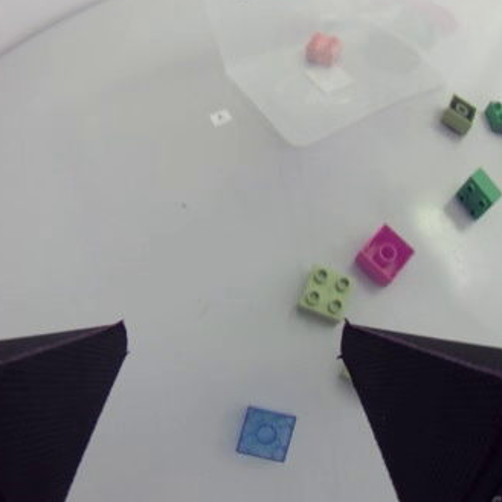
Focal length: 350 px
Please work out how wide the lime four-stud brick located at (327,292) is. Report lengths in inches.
1.2 inches.
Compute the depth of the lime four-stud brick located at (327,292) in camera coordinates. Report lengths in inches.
8.9 inches.
